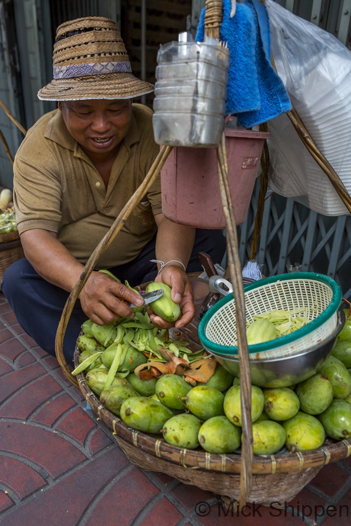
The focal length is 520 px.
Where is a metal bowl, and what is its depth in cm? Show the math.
Pixel: (286, 363)
Edge pixels: (234, 375), (330, 350)
Span in the image = sqrt((330 - 234)^2 + (375 - 350)^2) = 99 px
True span ≈ 19.5 cm
Distance from the camera = focal length * true span / span in the image = 520 * 19.5 / 99 = 102.4 cm
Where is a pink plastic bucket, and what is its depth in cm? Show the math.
Pixel: (203, 181)
Edge pixels: (164, 213), (268, 136)
Span in the image = sqrt((268 - 164)^2 + (213 - 136)^2) = 129 px
True span ≈ 27.6 cm
Distance from the camera = focal length * true span / span in the image = 520 * 27.6 / 129 = 111.3 cm
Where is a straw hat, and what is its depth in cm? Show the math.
Pixel: (91, 63)
Edge pixels: (54, 46), (152, 91)
Span in the image = sqrt((152 - 54)^2 + (91 - 46)^2) = 108 px
True span ≈ 29.0 cm
Distance from the camera = focal length * true span / span in the image = 520 * 29.0 / 108 = 139.6 cm
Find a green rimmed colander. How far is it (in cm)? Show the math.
Pixel: (274, 299)
Edge pixels: (198, 335), (341, 296)
Span in the image = sqrt((341 - 198)^2 + (335 - 296)^2) = 148 px
True span ≈ 34.3 cm
Distance from the camera = focal length * true span / span in the image = 520 * 34.3 / 148 = 120.5 cm
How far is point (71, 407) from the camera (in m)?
1.610
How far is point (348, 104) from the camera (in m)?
1.179
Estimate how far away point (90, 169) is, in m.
1.668
